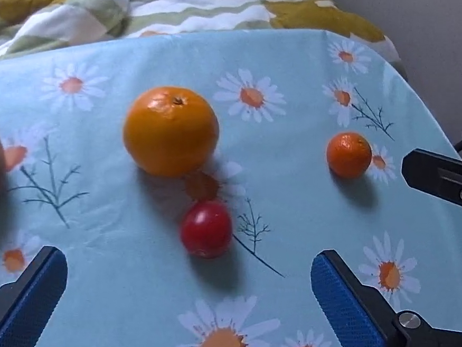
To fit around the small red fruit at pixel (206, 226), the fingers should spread 1.1 in.
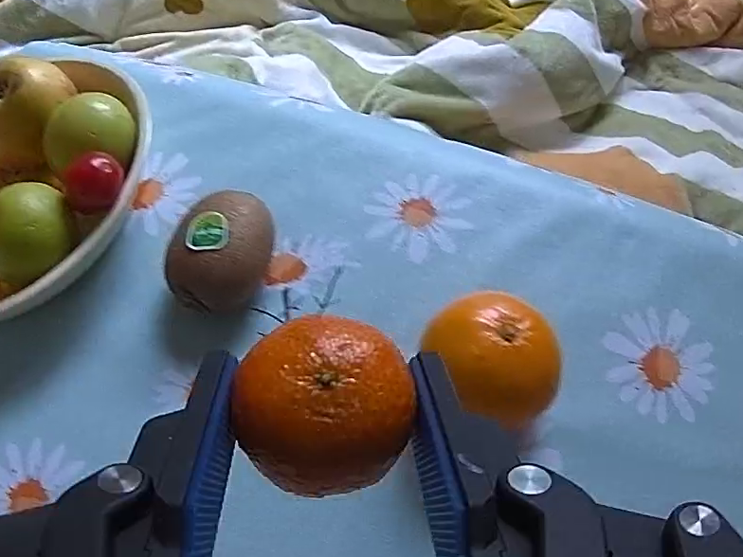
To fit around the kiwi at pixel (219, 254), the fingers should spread 1.8 in.
